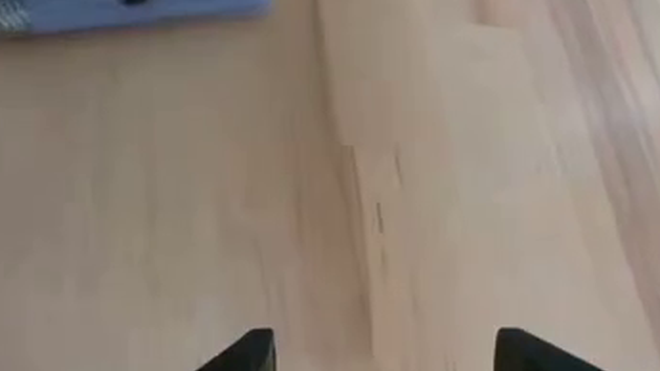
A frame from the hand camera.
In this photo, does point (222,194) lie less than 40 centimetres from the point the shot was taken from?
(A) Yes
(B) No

(A)

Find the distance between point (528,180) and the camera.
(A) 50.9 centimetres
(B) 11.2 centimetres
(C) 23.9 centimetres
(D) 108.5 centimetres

(C)

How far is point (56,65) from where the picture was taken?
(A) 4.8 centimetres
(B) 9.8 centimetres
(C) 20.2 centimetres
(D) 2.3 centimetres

(C)

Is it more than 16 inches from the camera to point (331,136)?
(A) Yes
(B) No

(B)

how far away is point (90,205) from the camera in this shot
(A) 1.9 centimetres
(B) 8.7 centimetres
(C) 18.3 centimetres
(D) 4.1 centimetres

(C)

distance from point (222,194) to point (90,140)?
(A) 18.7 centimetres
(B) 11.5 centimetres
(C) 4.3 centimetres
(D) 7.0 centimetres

(C)

